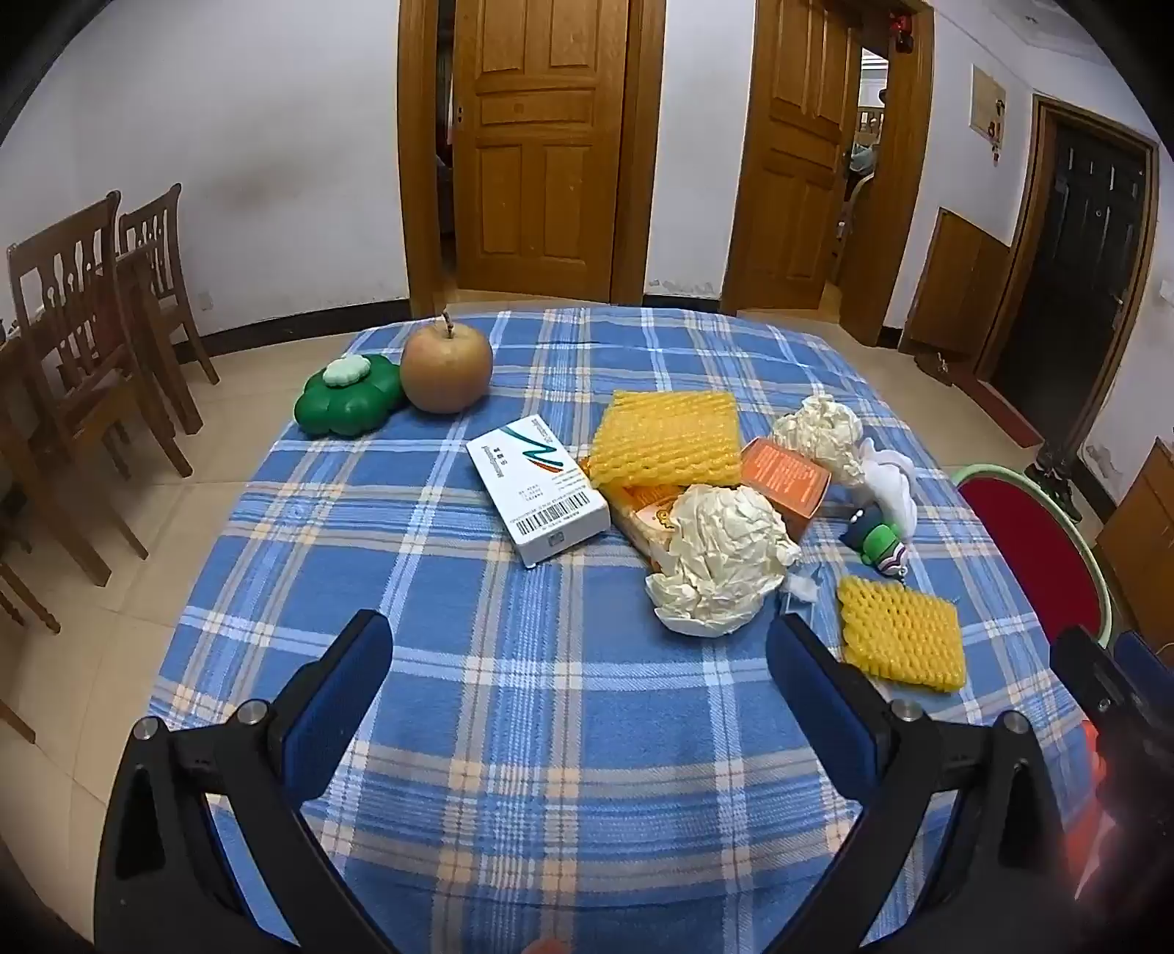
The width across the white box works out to 4.9 cm.
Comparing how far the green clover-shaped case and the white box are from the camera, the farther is the green clover-shaped case.
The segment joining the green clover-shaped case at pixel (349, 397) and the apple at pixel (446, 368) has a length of 7.8 cm.
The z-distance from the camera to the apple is 28.4 cm.
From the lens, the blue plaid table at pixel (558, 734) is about 15.9 cm away.
